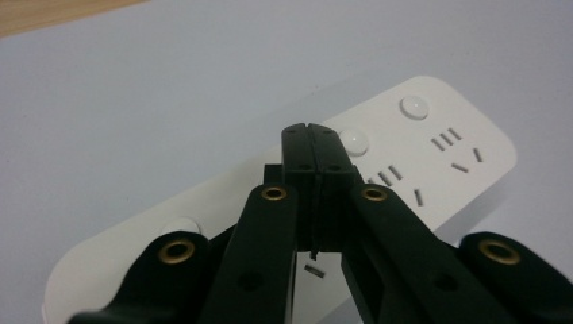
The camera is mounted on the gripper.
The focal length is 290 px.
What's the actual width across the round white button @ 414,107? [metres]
0.015 metres
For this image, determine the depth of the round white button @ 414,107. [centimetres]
15.0 centimetres
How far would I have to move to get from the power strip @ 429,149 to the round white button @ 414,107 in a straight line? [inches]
1.0 inches
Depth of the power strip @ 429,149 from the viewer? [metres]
0.140 metres
